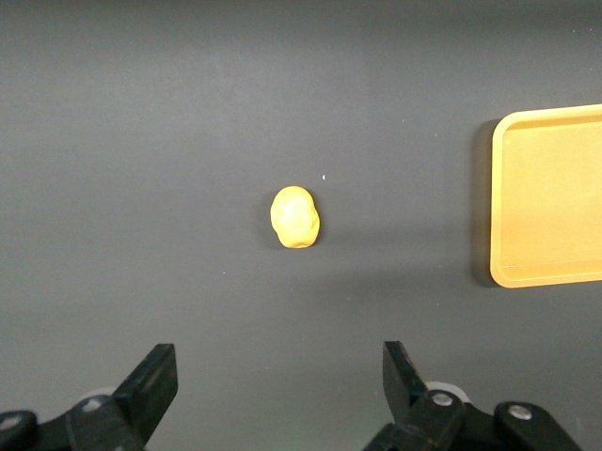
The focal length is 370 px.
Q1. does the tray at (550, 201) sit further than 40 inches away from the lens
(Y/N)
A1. N.

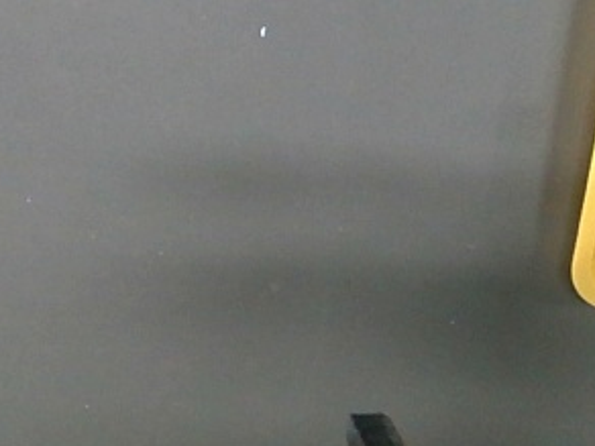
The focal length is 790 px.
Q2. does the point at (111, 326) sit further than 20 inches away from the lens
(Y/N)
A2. Y.

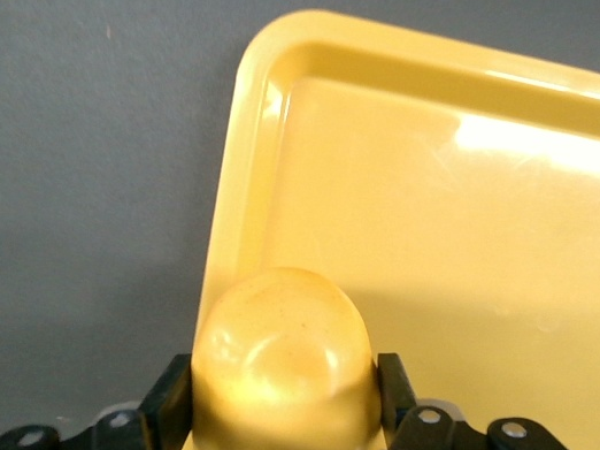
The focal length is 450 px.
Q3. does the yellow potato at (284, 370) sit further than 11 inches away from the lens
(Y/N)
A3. N.

